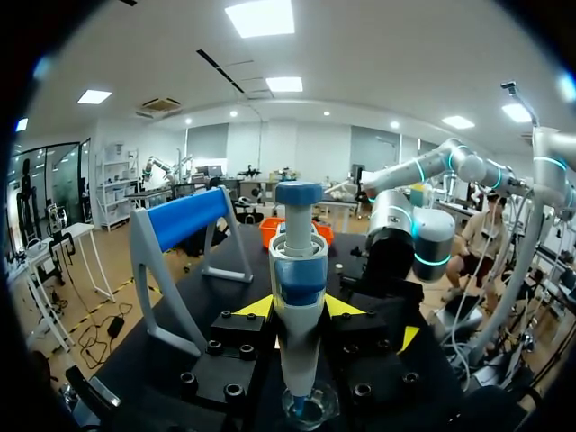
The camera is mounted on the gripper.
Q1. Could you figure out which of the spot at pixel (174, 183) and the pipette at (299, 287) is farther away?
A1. the spot at pixel (174, 183)

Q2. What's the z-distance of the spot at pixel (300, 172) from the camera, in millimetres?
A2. 5370 millimetres

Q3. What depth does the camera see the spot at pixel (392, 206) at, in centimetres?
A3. 37 centimetres

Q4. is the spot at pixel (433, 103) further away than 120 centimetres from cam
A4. yes

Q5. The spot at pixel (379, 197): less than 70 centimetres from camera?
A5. yes

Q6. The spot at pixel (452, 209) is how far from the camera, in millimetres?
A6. 2551 millimetres

